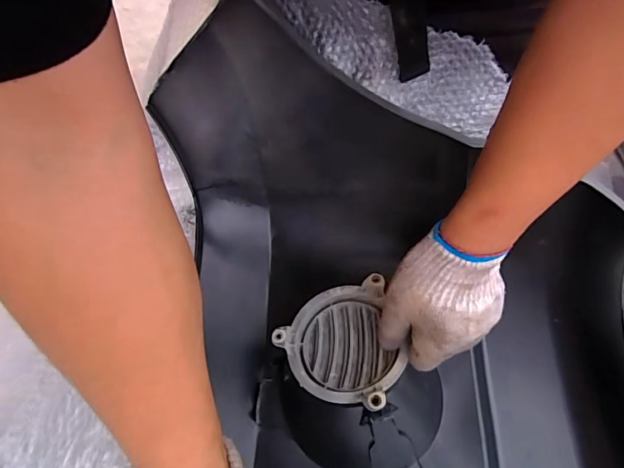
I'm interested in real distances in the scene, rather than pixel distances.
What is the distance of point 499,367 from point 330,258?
8.44 inches

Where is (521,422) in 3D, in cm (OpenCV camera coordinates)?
(20.3, 18.2, 41.7)

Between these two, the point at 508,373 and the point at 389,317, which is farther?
the point at 508,373

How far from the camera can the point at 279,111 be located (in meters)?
0.463

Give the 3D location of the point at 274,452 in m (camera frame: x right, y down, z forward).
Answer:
(-0.037, 0.218, 0.432)

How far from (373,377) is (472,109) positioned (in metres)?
0.289

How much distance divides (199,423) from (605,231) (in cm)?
38.3

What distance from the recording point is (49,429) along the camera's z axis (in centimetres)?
35.5

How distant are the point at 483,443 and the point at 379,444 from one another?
0.336 ft

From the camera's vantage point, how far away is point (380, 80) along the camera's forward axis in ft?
1.460

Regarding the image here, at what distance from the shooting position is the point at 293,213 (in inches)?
20.08

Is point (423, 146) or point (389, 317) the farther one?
point (423, 146)

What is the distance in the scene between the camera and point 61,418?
0.364 meters

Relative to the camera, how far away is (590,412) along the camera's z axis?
1.285 ft

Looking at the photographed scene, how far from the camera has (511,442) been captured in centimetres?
41.4

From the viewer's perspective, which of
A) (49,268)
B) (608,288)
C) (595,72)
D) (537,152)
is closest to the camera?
(49,268)

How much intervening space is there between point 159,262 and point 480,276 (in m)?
0.240

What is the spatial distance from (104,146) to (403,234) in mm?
361

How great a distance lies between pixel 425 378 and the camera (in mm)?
445

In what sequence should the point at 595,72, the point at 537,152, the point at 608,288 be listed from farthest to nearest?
the point at 608,288 → the point at 537,152 → the point at 595,72

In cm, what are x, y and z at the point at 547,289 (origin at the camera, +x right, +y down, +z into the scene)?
(24.3, 5.7, 44.2)

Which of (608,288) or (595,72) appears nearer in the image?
(595,72)

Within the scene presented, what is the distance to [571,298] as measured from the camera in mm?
424
